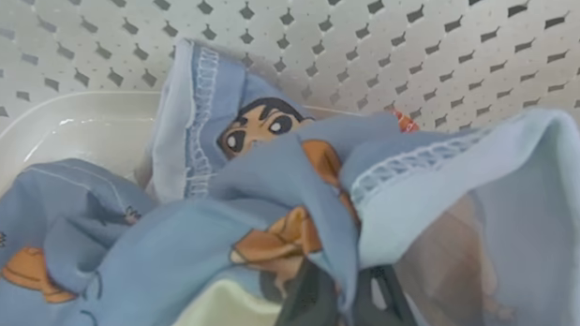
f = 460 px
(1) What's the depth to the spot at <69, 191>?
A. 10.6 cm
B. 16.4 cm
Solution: B. 16.4 cm
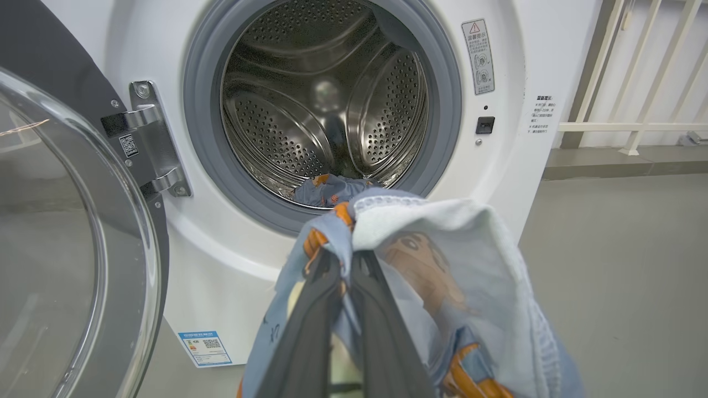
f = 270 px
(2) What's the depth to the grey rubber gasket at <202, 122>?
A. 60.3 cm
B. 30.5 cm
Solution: B. 30.5 cm
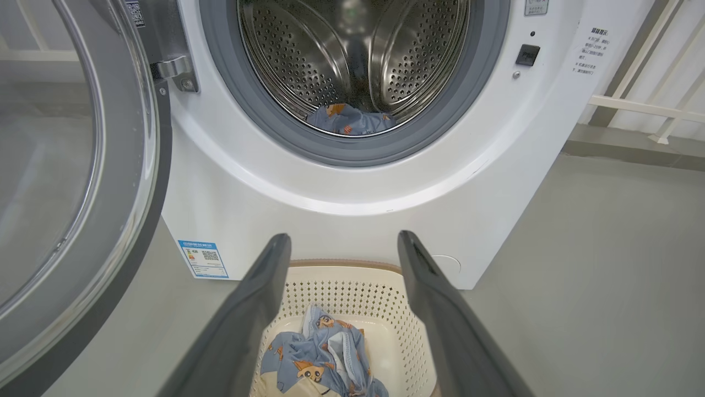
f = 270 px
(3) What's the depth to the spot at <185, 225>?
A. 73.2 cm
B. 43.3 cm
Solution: B. 43.3 cm
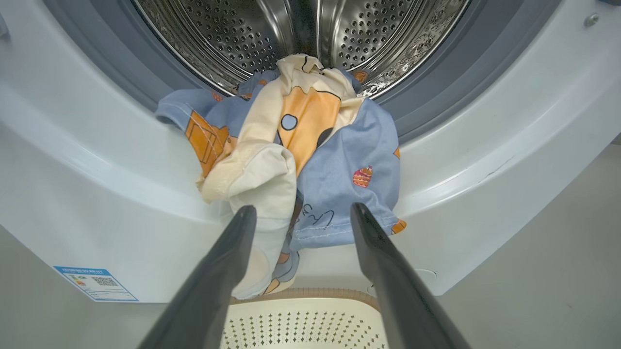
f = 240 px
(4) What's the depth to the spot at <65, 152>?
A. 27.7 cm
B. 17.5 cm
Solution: B. 17.5 cm
